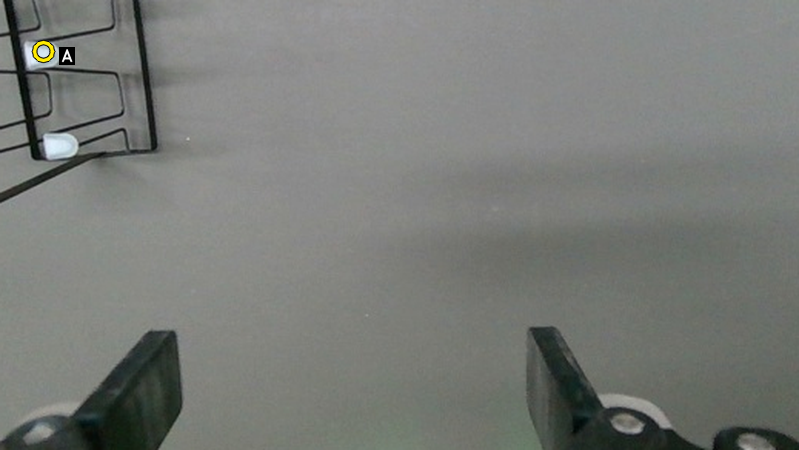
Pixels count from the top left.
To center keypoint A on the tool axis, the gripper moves 28 cm left and 11 cm up.
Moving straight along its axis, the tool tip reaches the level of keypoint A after 33 cm.
